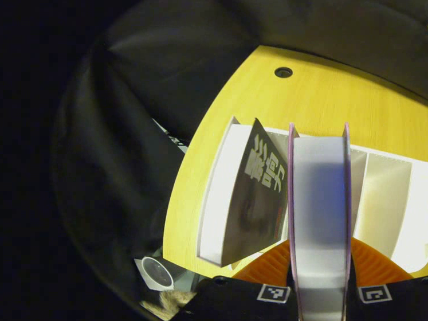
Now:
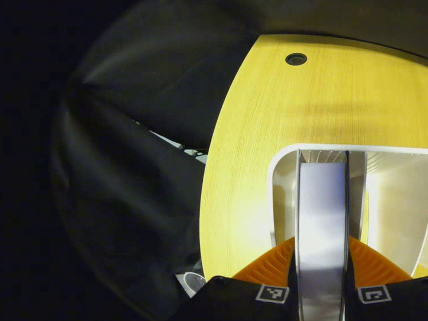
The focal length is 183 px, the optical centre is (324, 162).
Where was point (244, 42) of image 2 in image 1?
[244, 49]
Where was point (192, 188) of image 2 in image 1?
[168, 174]
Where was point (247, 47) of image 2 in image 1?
[246, 54]
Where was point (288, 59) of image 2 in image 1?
[277, 71]
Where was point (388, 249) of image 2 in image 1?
hidden
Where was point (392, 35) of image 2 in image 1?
[369, 62]
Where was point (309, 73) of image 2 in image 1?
[291, 85]
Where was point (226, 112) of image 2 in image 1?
[215, 107]
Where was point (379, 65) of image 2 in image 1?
[353, 87]
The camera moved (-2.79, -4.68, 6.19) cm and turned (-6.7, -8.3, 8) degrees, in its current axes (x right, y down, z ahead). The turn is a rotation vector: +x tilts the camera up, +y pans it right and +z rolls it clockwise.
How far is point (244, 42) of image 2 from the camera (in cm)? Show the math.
In image 1: (244, 49)
Lens distortion: too large to triangulate
Depth by eye ≈ 40.7 cm
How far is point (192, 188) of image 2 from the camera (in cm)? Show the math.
In image 1: (168, 174)
Lens distortion: too large to triangulate
Depth by eye ≈ 57.1 cm
